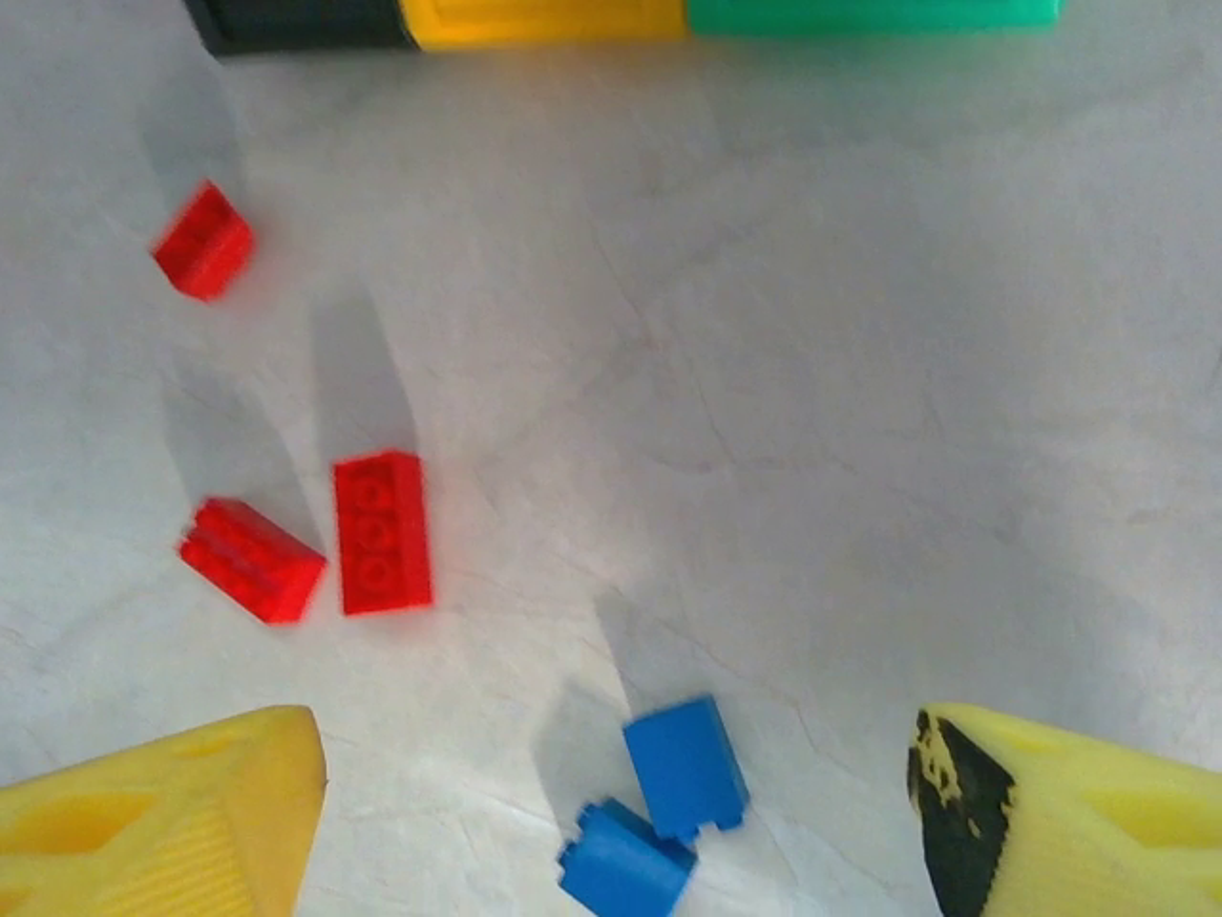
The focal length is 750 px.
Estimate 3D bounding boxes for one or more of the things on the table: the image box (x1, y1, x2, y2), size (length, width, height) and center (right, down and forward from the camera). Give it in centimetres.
- red toy brick: [334, 451, 433, 615]; [6.2, 3.5, 2.3]; [-9.1, 3.1, 30.8] cm
- red toy brick: [179, 499, 327, 625]; [6.4, 3.4, 2.3]; [-15.6, 4.4, 32.9] cm

